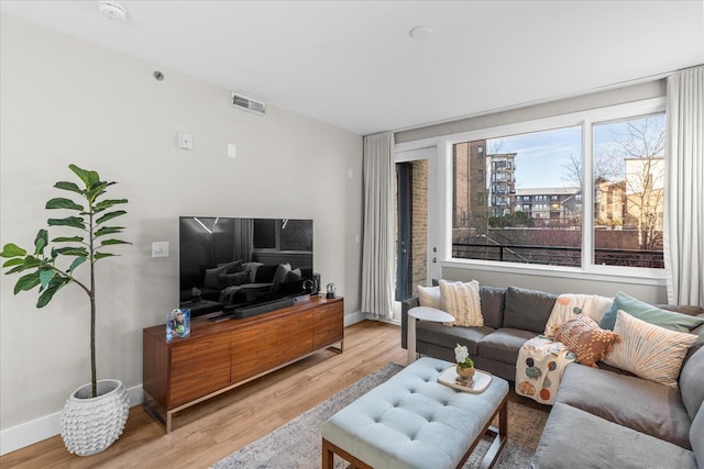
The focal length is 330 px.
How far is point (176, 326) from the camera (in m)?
2.375
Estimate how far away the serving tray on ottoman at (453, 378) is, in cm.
200.6
